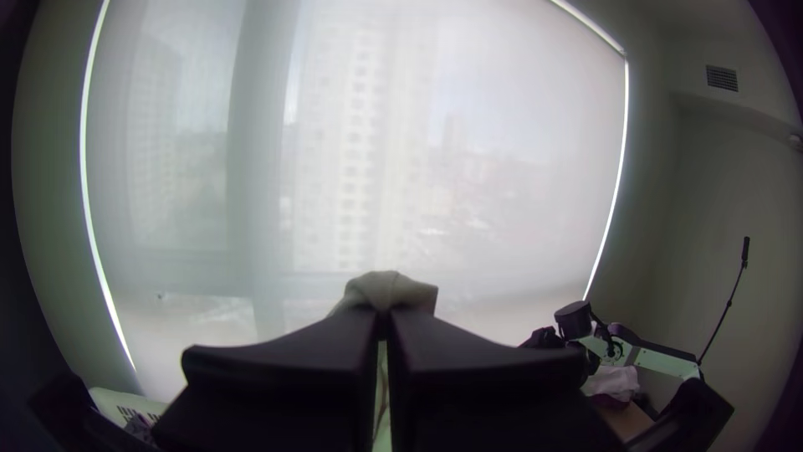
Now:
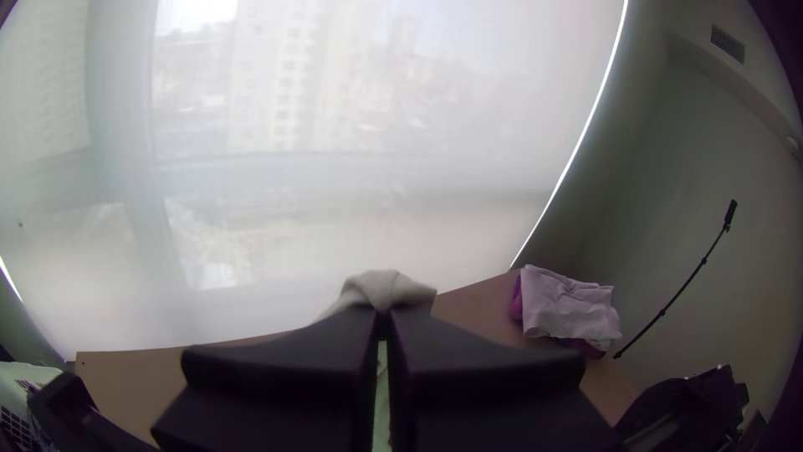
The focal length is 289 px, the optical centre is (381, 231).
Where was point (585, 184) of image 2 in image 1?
[620, 267]
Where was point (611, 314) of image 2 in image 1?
[630, 371]
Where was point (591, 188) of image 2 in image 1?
[627, 269]
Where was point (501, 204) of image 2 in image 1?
[543, 300]
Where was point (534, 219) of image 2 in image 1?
hidden
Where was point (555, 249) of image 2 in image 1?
hidden
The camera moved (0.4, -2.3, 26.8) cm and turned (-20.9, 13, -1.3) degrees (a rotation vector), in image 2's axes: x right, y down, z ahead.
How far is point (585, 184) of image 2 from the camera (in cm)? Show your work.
In image 1: (620, 267)
Lens distortion: too large to triangulate
Depth ≈ 111.6 cm
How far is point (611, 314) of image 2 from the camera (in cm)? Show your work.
In image 1: (630, 371)
Lens distortion: too large to triangulate
Depth ≈ 52.6 cm
